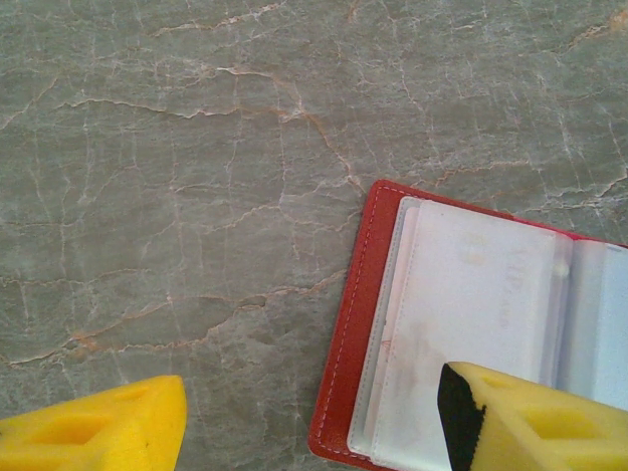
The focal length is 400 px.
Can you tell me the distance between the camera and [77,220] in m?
0.156

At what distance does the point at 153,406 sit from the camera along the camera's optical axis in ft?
0.247

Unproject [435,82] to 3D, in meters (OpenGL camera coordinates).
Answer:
(0.053, 0.067, -0.174)

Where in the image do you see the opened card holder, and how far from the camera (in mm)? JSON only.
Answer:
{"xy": [344, 337], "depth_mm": 147}

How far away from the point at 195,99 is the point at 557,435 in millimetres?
165

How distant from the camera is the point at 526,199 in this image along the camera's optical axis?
6.47 inches

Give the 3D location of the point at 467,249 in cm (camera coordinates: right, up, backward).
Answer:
(5.8, -0.5, -15.0)

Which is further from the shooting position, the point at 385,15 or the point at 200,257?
the point at 385,15

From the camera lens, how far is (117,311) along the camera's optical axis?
0.490ft

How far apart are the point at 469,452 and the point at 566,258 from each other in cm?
10.8

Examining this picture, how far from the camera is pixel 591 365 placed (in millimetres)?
145

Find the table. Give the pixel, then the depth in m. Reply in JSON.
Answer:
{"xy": [171, 197], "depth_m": 0.159}

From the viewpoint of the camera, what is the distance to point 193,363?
14.7cm

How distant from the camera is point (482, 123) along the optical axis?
0.171 metres

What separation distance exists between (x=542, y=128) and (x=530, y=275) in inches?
2.66

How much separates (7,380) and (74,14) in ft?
0.514

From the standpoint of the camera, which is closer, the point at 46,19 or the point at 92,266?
the point at 92,266

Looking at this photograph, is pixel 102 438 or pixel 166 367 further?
pixel 166 367

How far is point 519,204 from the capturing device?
0.164 m
